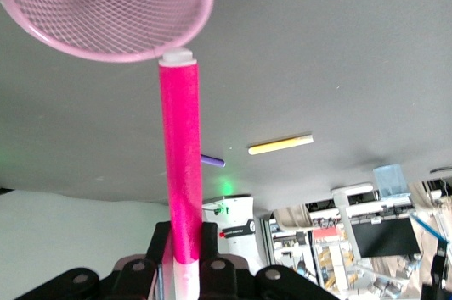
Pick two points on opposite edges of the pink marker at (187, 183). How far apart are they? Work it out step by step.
Real size ~ 1.5 cm
Edge pixels: (167, 185), (201, 183)
Apparent size = sqrt((201 - 167)**2 + (185 - 183)**2) = 34 px
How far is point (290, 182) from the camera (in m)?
1.034
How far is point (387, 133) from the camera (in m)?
0.674
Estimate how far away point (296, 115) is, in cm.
53.5
